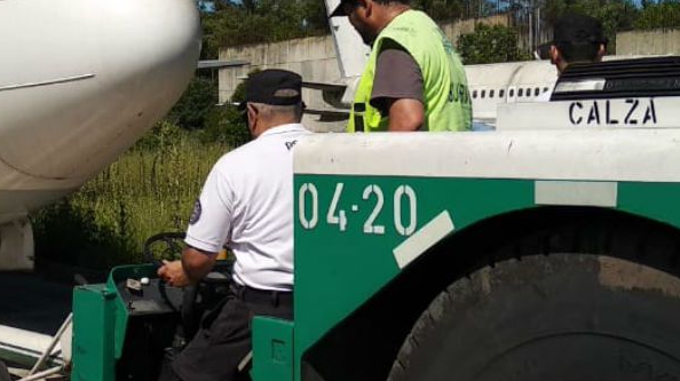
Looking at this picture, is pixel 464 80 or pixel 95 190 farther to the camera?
pixel 95 190

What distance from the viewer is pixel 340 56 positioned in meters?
24.1

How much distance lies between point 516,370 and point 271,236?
1.27 metres

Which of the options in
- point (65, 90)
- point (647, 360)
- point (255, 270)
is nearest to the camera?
point (647, 360)

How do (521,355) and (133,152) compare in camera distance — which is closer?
(521,355)

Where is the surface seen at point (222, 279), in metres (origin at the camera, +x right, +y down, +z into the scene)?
(-0.41, 0.31, 3.95)

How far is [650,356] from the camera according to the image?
2.20 meters

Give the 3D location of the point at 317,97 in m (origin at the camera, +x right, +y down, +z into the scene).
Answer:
(-0.65, -2.66, 32.35)

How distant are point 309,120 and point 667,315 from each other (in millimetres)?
24971

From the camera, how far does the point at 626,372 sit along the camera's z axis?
2.24 meters

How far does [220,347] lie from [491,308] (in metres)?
1.21

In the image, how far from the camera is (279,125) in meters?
3.78

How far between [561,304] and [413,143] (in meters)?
0.49

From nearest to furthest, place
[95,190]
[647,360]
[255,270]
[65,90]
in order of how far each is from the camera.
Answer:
[647,360] < [255,270] < [65,90] < [95,190]

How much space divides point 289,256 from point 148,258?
4.69ft

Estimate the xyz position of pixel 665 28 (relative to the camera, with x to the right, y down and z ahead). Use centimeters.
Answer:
(642, -323, 2291)

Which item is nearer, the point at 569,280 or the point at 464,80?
the point at 569,280

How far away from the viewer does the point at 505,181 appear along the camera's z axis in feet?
7.89

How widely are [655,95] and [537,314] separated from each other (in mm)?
545

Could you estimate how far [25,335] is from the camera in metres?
6.12

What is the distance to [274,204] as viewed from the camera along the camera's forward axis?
3.55 meters

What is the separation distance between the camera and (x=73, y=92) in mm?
5536

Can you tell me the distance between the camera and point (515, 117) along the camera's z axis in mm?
2623
